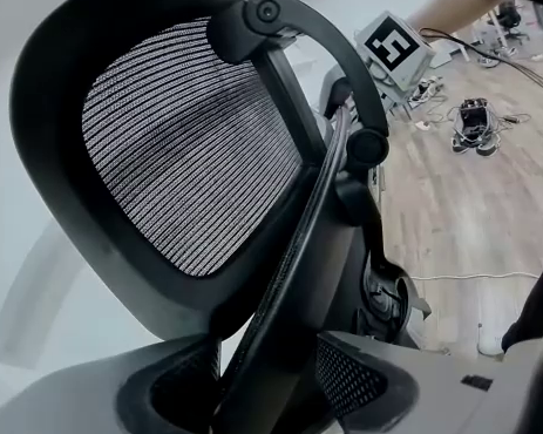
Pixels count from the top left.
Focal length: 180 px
Prompt: Distance of the point at (391, 217) from the lens? Answer in a sentence.
Response: From the lens, the point at (391, 217) is about 120.4 centimetres away.

Prompt: depth from camera for the point at (406, 169)
Tell me briefly.
Response: The scene depth at the point at (406, 169) is 140.1 centimetres.

Prompt: camera to the point at (399, 187) distance pls
Answer in a sentence.
Response: The point at (399, 187) appears at a camera distance of 133.0 centimetres.

Prompt: camera to the point at (398, 244) distance pls
Tell me briefly.
Response: The point at (398, 244) is at a depth of 102.6 centimetres.

Prompt: Give me the depth of the point at (430, 257). Answer in a sentence.
Response: In this image, the depth of the point at (430, 257) is roughly 81.3 centimetres.

Prompt: Seen from the camera, which is farther off, the point at (421, 246) or the point at (120, 336)? Answer in a sentence.
Response: Between the point at (120, 336) and the point at (421, 246), the one that lies farther from the camera is the point at (421, 246).

